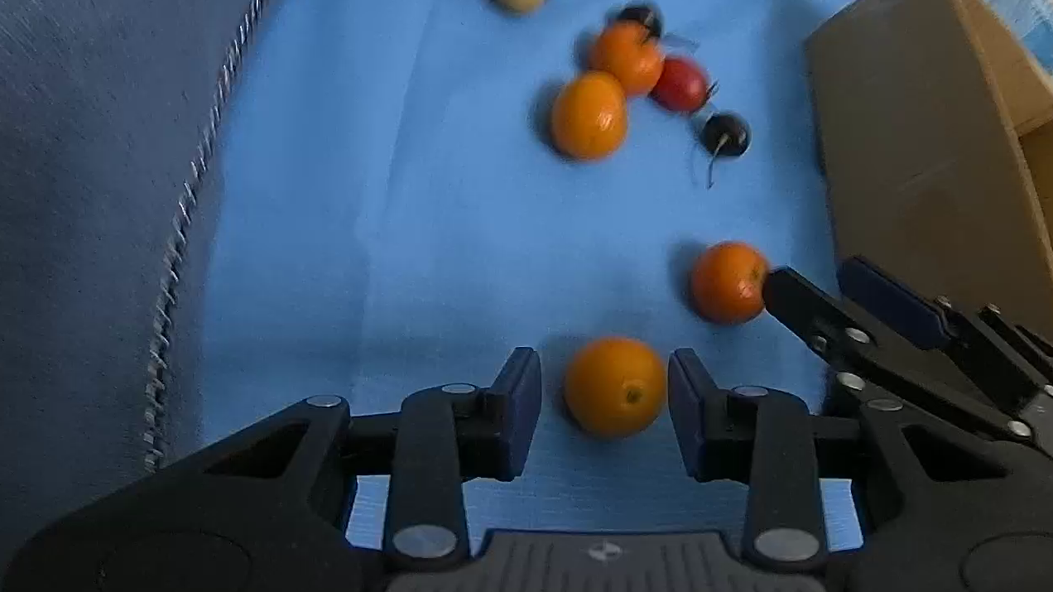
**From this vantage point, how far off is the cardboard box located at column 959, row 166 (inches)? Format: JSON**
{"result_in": 12.2}

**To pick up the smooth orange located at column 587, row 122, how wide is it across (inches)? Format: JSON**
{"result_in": 1.4}

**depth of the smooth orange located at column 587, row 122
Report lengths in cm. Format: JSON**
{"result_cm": 27.1}

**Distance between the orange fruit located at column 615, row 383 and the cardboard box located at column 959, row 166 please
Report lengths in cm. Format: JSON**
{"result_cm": 23.8}

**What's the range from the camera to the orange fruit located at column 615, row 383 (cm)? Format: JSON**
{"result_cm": 21.0}

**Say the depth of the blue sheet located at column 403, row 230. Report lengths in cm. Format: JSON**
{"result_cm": 22.7}

